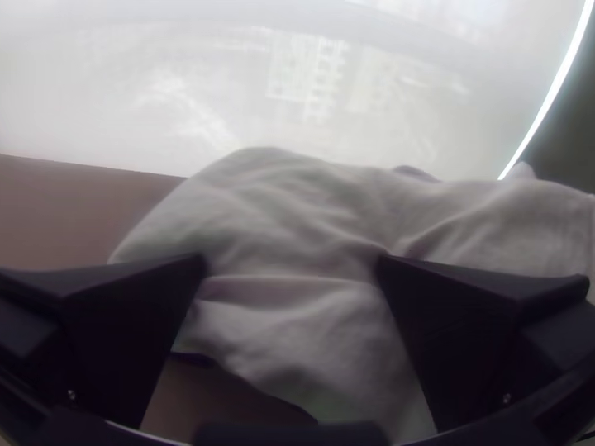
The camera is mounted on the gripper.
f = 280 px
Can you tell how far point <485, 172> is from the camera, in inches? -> Approx. 19.7 in
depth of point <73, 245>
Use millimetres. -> Approx. 227 mm
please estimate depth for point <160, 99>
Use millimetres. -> Approx. 435 mm
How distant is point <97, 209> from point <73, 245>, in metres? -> Approx. 0.052 m
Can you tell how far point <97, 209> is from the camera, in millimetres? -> Approx. 259 mm
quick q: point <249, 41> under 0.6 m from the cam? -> Yes
